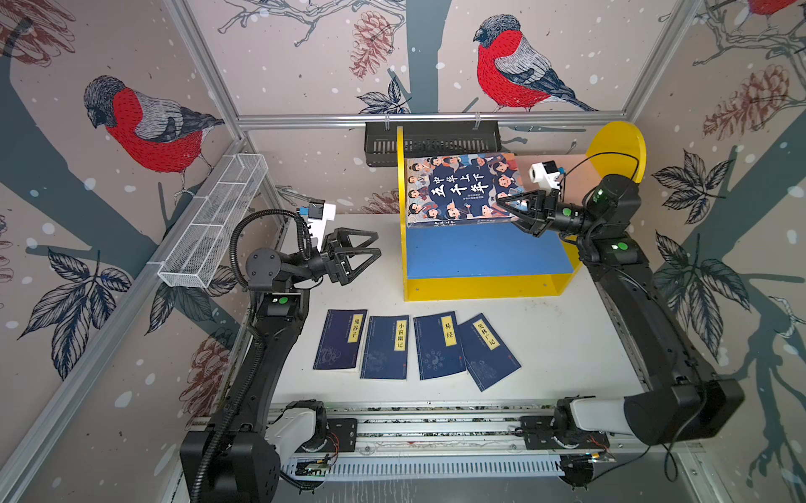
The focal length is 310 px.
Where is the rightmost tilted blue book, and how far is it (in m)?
(485, 355), 0.858 m
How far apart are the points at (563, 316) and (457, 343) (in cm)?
35.7
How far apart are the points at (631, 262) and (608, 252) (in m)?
0.036
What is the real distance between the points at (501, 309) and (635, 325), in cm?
51.1
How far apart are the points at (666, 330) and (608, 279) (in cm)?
10.1
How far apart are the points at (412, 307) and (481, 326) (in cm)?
22.2
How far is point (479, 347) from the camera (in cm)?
87.2
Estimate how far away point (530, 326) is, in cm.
91.9
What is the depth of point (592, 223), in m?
0.556
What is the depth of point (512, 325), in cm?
92.5
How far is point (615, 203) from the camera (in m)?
0.490
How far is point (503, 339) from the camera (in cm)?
89.6
